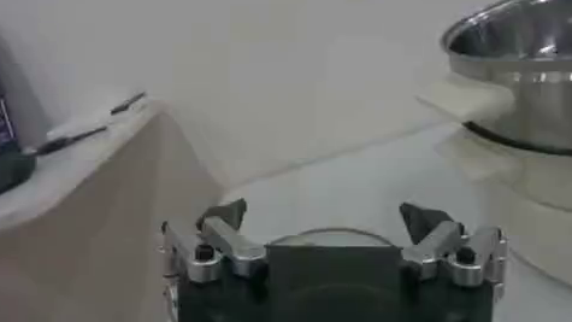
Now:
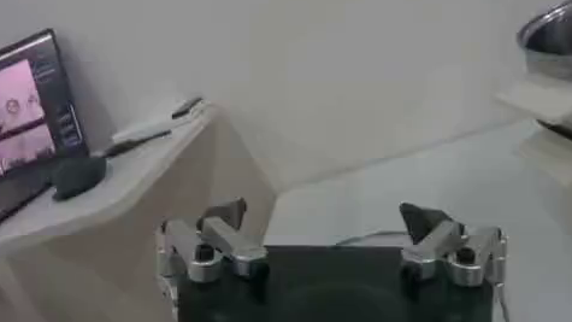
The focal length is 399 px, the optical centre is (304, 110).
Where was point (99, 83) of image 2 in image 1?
[33, 77]
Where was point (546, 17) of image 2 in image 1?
[470, 21]
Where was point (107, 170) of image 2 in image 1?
[36, 169]
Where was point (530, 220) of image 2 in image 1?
[458, 215]
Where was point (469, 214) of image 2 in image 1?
hidden
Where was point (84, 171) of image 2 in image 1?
[9, 170]
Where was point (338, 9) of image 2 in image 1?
[284, 6]
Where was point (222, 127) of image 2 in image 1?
[165, 123]
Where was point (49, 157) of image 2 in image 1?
out of view
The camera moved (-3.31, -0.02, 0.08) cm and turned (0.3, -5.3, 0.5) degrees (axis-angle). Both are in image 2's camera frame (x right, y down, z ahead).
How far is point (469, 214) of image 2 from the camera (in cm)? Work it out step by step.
In image 1: hidden, so can't triangulate
Estimated depth ≈ 52.8 cm
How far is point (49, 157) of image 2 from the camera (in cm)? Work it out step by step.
In image 1: out of view, so can't triangulate
Estimated depth ≈ 79.4 cm
